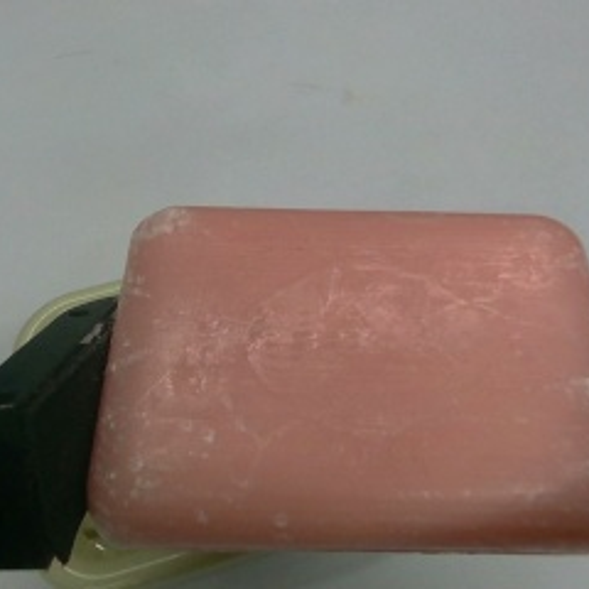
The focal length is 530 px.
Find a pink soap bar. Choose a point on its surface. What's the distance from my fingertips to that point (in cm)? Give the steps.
Where the fingertips would meet: at (342, 330), depth ≈ 11.4 cm
Pink soap bar: at (364, 398), depth ≈ 6.9 cm
Ahead = object depth − fingertip depth = 6.9 − 11.4 = -4.5 cm
Right of the fingertips ≈ -0.1 cm
Down from the fingertips ≈ 0.6 cm
Distance = √(ahead² + right² + down²) = √((-4.5)² + (-0.1)² + 0.6²) = 4.5 cm
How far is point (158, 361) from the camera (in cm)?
7.0
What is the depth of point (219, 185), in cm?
22.2
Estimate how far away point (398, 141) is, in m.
0.24
